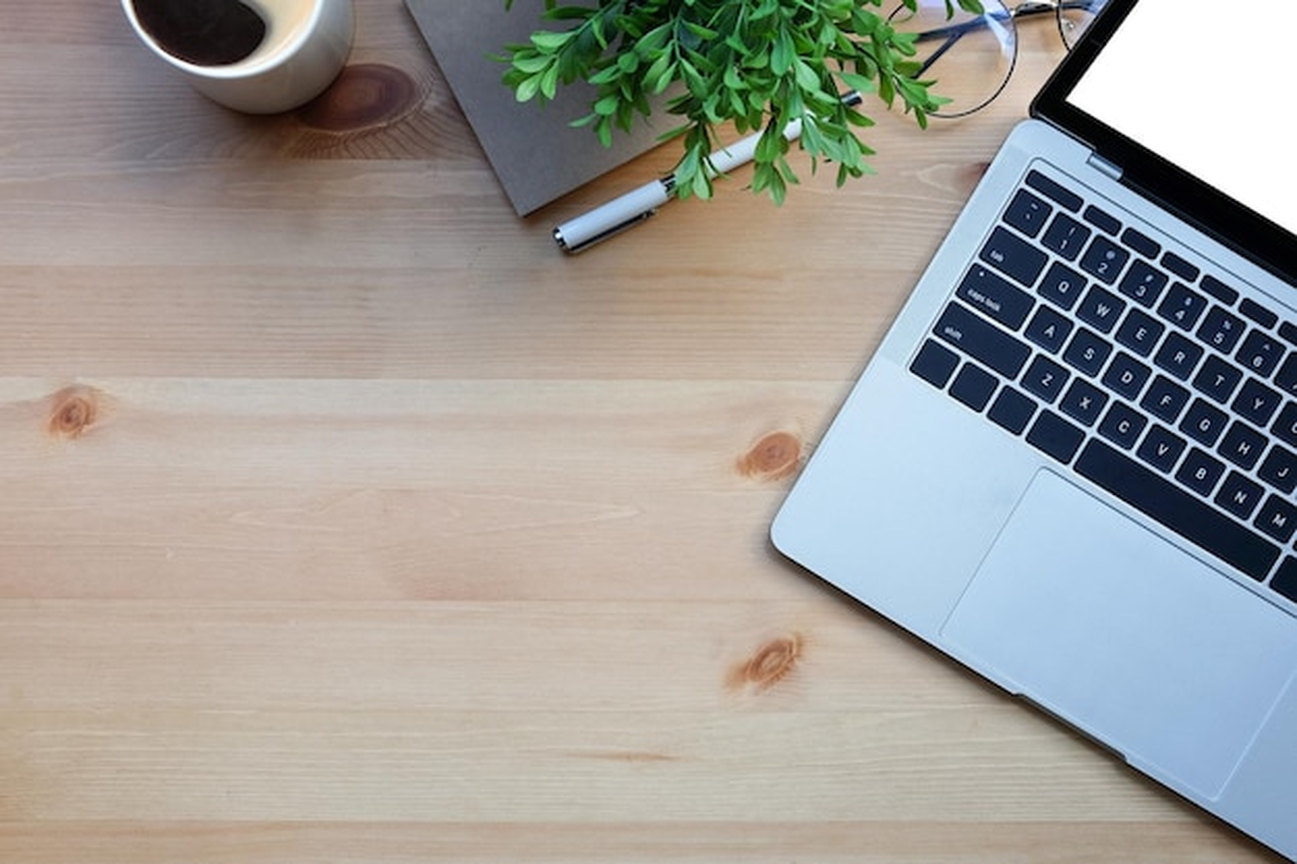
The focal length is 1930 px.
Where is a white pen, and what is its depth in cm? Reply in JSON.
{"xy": [657, 193], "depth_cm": 81.9}
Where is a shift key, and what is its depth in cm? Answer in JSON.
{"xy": [981, 340], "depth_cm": 80.3}
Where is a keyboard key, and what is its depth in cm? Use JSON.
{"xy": [1177, 510], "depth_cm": 79.7}
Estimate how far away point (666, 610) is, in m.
0.817
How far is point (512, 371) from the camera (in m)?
0.826
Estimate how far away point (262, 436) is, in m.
0.821
